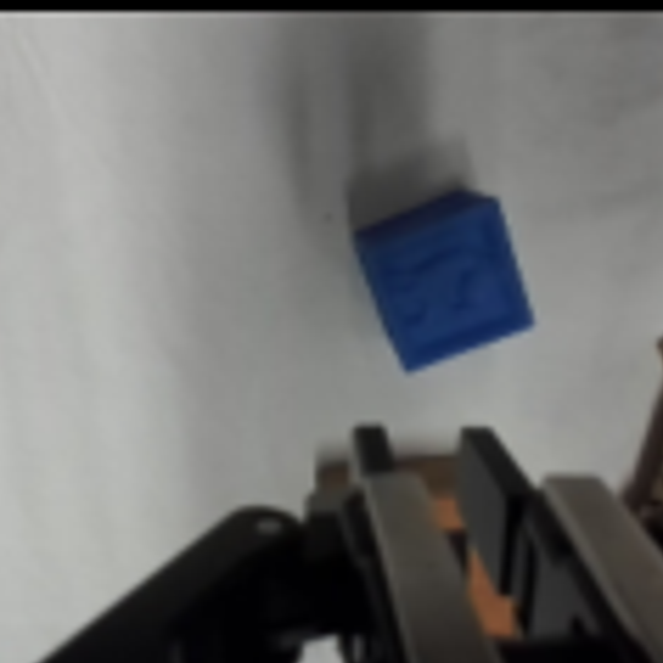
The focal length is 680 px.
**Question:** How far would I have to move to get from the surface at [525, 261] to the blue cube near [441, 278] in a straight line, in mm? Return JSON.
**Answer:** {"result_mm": 70}

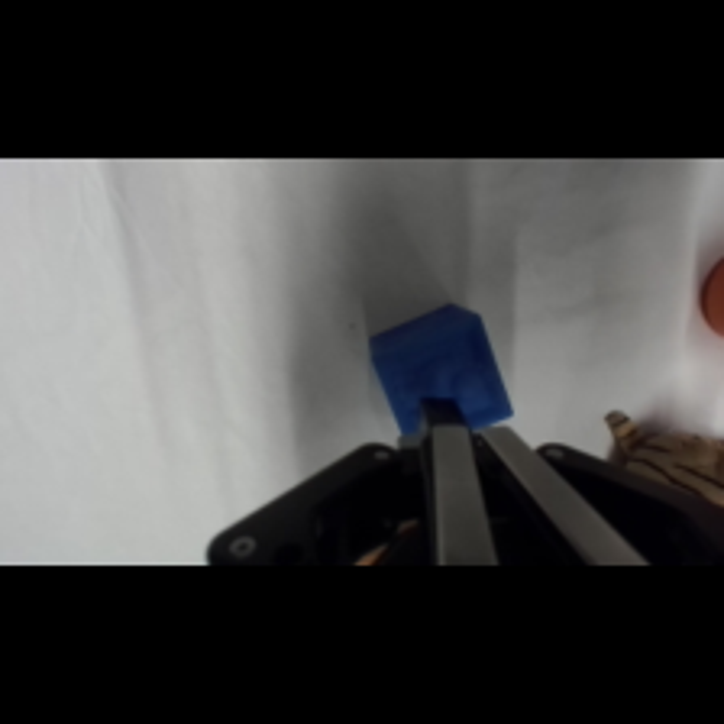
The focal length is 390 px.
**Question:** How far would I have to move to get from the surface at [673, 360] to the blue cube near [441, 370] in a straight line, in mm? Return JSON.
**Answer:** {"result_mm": 159}

